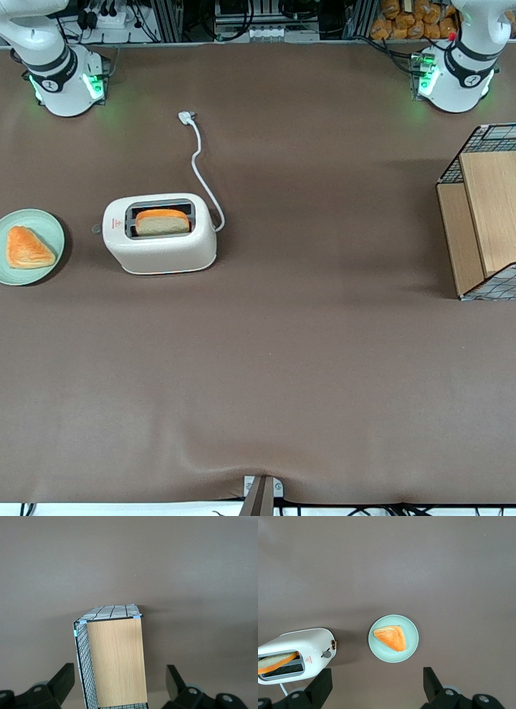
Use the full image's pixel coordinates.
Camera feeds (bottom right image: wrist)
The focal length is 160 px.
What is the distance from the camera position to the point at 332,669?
657 mm

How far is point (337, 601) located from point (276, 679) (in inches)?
12.65

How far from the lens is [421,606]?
62.4 cm

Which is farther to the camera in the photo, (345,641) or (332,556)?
(345,641)

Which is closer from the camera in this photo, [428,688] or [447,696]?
[447,696]

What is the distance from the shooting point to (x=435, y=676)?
119mm

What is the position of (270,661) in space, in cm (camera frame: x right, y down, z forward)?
(-34.2, 14.0, 44.7)

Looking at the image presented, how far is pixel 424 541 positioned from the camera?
585 millimetres

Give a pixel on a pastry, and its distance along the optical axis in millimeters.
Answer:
(391, 638), 592 millimeters

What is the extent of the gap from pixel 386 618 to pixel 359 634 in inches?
5.05

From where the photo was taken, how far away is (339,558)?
1.919 ft

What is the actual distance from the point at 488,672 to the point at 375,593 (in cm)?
60.0

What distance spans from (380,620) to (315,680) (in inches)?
19.68

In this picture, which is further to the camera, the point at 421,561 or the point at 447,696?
the point at 421,561

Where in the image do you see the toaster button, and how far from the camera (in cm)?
(326,654), 50.2 cm

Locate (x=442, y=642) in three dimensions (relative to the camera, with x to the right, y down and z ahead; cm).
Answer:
(22.7, 12.5, 65.1)

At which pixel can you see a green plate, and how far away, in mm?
(379,648), 637 mm

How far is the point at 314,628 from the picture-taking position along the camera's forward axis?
2.017ft

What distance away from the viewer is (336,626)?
62.7cm

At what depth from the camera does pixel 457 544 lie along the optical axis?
1.934 ft
